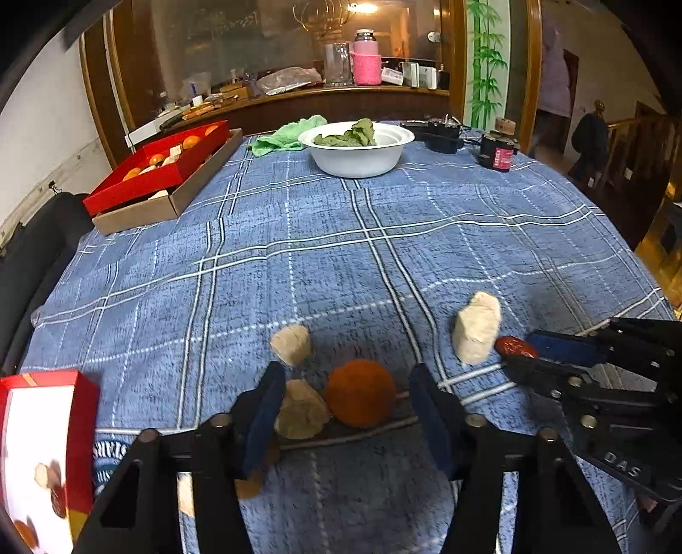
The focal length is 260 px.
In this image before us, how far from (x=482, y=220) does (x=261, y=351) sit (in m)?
0.241

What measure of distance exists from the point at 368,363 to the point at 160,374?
149 mm

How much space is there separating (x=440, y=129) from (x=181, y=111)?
0.939 metres

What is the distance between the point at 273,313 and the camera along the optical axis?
0.179 metres

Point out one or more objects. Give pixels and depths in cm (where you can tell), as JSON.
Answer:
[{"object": "red tray", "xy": [81, 409]}, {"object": "beige chunk", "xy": [301, 409], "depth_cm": 11.9}]

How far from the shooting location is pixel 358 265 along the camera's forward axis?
0.665 ft

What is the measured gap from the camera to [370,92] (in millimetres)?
546

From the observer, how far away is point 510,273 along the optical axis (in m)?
0.187

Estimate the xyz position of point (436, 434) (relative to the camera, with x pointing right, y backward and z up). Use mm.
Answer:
(32, -77, -45)

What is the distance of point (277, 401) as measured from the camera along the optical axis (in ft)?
0.337

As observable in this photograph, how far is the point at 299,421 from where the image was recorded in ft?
0.390

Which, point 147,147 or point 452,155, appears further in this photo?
point 147,147

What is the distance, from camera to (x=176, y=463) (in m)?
0.060

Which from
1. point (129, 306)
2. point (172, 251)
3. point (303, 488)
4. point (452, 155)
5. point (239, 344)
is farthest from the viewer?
point (452, 155)

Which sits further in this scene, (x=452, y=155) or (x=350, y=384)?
(x=452, y=155)

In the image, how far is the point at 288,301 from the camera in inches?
7.24

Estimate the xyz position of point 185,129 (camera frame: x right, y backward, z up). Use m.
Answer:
(-0.526, -0.618, 0.578)

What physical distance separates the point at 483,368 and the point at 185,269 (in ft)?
0.855
